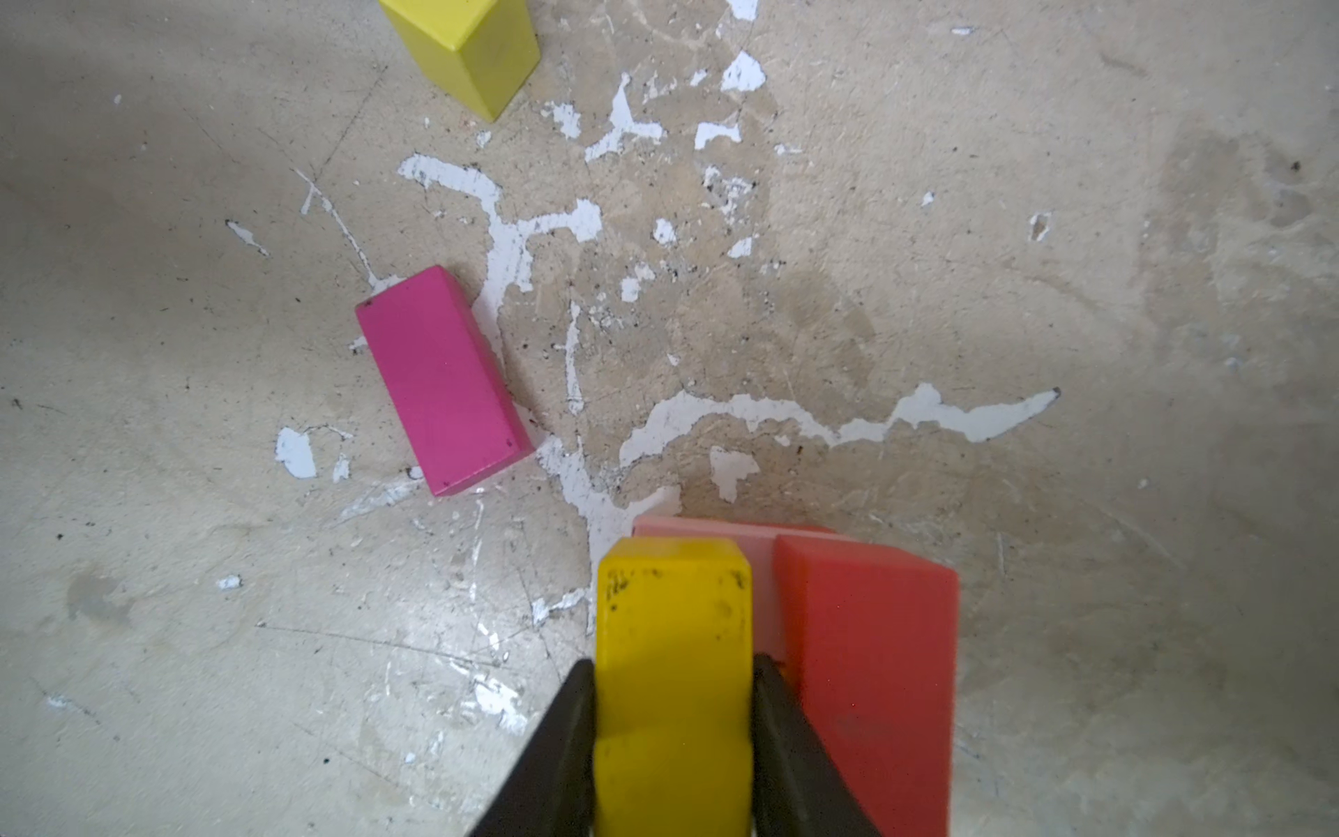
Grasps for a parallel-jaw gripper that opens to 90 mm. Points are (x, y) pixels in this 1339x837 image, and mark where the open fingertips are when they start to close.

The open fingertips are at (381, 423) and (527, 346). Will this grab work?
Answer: Yes

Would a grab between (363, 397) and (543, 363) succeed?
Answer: Yes

